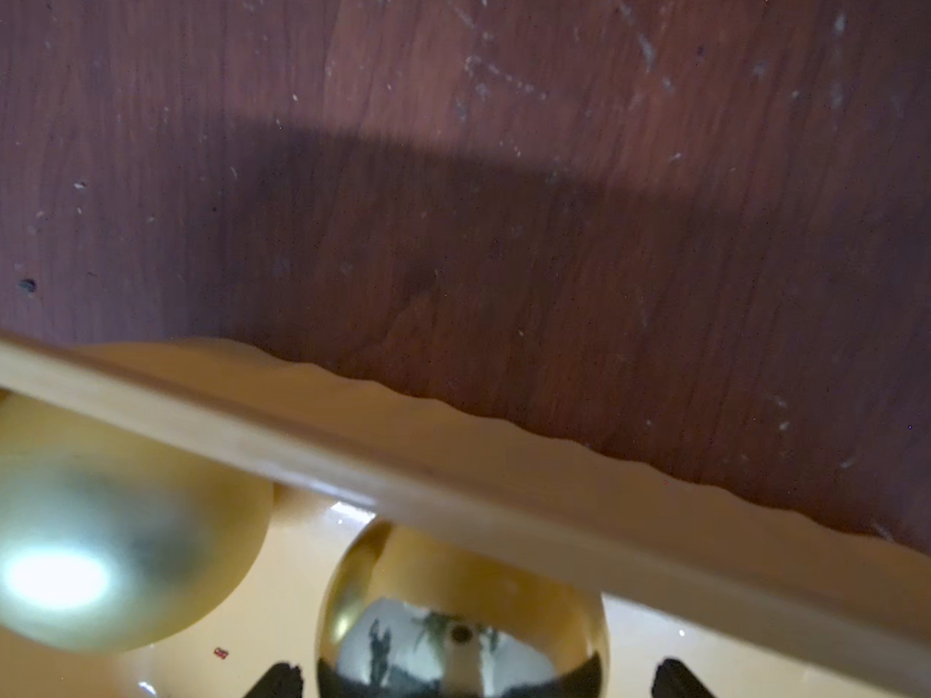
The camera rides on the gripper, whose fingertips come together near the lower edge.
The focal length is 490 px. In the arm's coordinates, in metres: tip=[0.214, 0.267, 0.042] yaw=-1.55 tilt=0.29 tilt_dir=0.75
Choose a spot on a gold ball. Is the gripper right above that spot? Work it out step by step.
Gold ball: at (461, 649)
Where the gripper would land: (482, 692)
Gap right in the image ≈ -0.001 m
Gap up in the image ≈ 0.018 m
Image right, in the arm's axes = (cos(yaw), sin(yaw)) = (cos(-1.55), sin(-1.55)) = (0.021, -1.000)
Image up, in the arm's axes = (-sin(yaw), cos(yaw)) = (1.000, 0.021)
Move = gap right × image right + gap up × image up = -0.001 × (0.021, -1.000) + 0.018 × (1.000, 0.021) = (0.018, 0.001) m
Goal = tip + move = (0.214, 0.267) + (0.018, 0.001) = (0.232, 0.268) m
Distance to move = √(0.018² + 0.001²) = 0.018 m
Lined up (within 0.02 m)? 0.018 < 0.02, so yes
